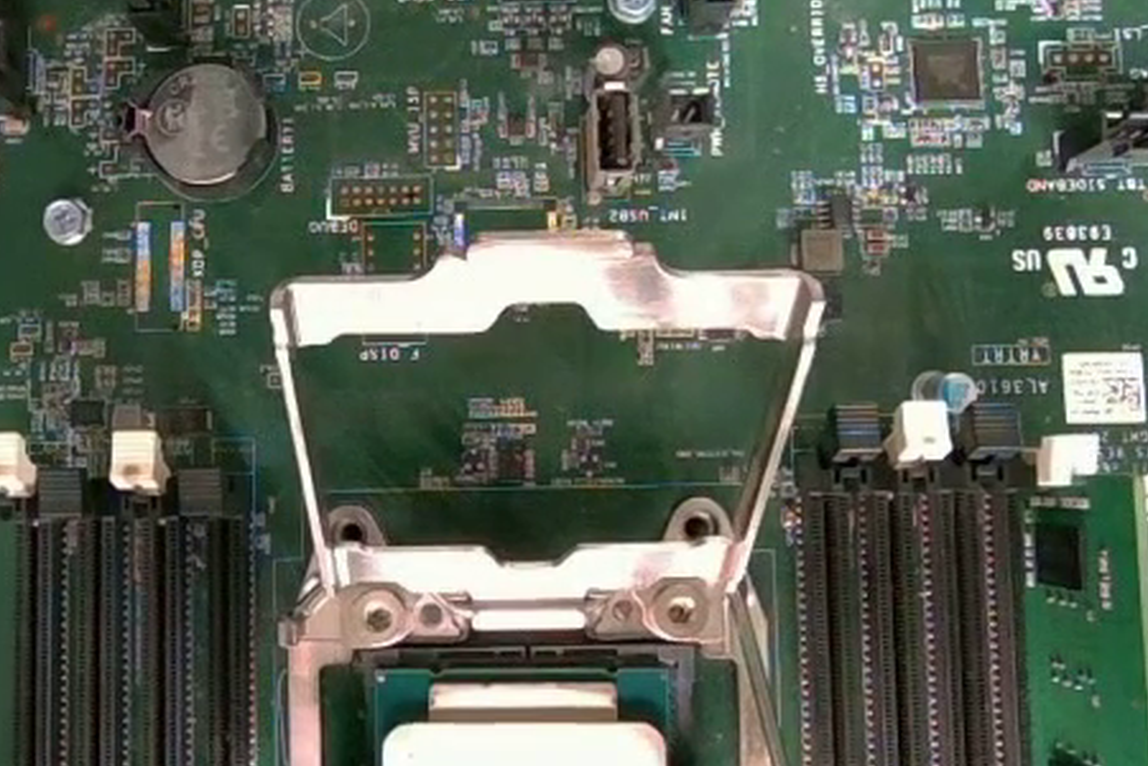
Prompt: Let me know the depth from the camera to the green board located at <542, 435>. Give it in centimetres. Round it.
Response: Approximately 16 cm.

